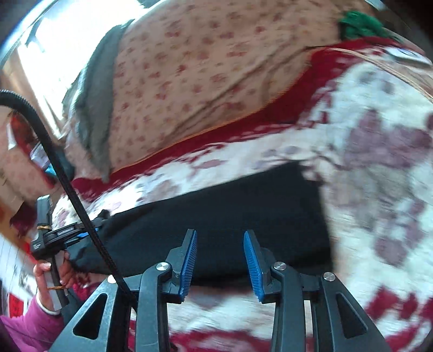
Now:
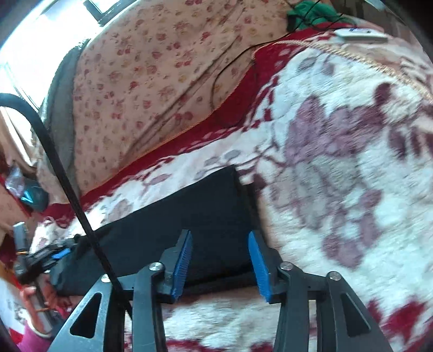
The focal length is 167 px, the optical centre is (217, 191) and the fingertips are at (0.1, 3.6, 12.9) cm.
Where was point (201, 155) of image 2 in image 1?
[257, 146]
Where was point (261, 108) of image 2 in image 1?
[318, 111]
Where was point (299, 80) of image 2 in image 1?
[359, 91]
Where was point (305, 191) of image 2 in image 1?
[361, 194]
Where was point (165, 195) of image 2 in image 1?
[221, 180]
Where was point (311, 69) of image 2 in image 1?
[371, 84]
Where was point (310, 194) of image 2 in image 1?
[365, 198]
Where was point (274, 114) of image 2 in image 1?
[332, 119]
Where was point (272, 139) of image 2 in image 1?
[329, 142]
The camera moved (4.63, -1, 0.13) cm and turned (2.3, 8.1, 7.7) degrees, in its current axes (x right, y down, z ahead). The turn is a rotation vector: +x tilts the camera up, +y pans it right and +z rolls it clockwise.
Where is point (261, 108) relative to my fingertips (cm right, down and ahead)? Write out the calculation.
In image 1: (318, 111)
Lens distortion: too large to triangulate
Depth ≈ 25.4 cm
Right of the camera ≈ 7.5 cm
Down from the camera ≈ -14.2 cm
From the fingertips = (right, down, depth) − fingertips = (7.5, -14.2, 25.4) − (0.1, 3.6, 12.9) = (7.4, -17.8, 12.5) cm
Would closing now pinch that exact spot? no
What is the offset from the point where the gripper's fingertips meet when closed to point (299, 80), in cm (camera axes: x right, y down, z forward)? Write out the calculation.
In image 1: (359, 91)
Lens distortion: too large to triangulate
Depth ≈ 15.8 cm
Right of the camera ≈ 10.5 cm
Down from the camera ≈ -14.3 cm
From the fingertips = (right, down, depth) − fingertips = (10.5, -14.3, 15.8) − (0.1, 3.6, 12.9) = (10.4, -17.9, 2.9) cm
Would closing now pinch that exact spot? no
